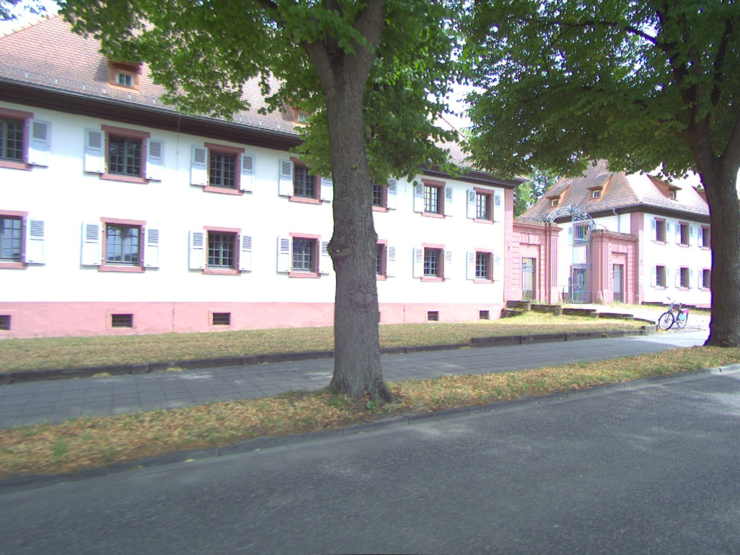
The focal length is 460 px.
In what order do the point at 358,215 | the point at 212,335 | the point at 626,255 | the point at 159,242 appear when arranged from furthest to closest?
the point at 626,255 > the point at 159,242 > the point at 212,335 > the point at 358,215

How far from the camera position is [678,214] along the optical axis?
106 feet

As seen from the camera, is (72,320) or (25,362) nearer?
(25,362)

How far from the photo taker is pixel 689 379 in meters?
7.40

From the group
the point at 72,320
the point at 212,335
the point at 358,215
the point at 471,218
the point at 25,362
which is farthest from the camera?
the point at 471,218

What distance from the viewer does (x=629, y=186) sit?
3072 centimetres

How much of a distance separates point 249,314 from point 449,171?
1180cm

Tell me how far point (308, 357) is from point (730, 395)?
683 cm

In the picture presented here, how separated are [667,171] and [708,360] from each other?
16.9ft

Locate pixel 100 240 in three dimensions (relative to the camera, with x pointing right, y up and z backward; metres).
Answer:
(-8.82, 1.17, -15.11)

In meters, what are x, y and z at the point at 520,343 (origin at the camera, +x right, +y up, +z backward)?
(3.69, -1.57, -11.09)

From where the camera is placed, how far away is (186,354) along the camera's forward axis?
326 inches

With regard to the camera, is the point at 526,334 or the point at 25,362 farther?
the point at 526,334

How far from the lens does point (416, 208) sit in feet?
69.6

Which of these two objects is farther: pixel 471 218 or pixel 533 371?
pixel 471 218

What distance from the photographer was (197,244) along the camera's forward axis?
16.5 meters

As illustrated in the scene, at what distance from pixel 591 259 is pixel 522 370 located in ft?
78.2

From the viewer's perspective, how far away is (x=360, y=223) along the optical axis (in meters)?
5.68

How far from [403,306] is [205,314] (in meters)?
8.61

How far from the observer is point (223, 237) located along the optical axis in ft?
67.3

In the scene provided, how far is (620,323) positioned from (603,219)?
19810 mm

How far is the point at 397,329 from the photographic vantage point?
521 inches

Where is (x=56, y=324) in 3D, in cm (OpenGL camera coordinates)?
(-979, -142, -1446)
